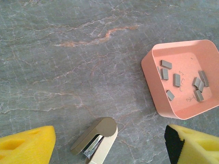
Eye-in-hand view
<question>What is the current distance between the fingertips and the staples at x=176, y=80 in mm?</question>
<answer>~231 mm</answer>
<question>How far sideways must you move the gripper to be aligned with the pink tray at x=149, y=77 in mm?</question>
<answer>70 mm right</answer>
<question>In this wrist-cam shot, is the beige stapler at x=97, y=135 on the left or the right side of the fingers?</question>
<answer>left</answer>
<question>Along the direction of approach, how far does the pink tray at x=149, y=77 lie ahead of the tips in mm?</question>
<answer>~152 mm</answer>
<question>Vertical offset of the beige stapler at x=97, y=135 w.r.t. gripper axis, end-effector frame. [mm]</question>
<answer>68 mm down</answer>
